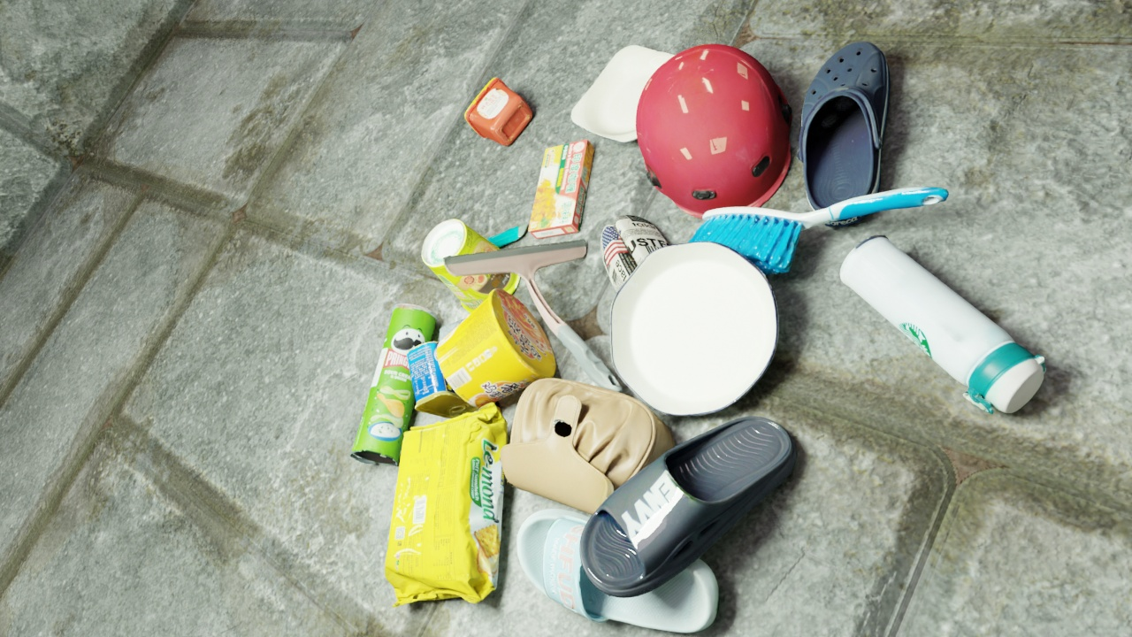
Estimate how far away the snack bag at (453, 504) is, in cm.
103.6
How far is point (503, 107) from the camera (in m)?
1.323
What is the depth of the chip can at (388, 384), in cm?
119.8
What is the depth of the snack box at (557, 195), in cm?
123.6
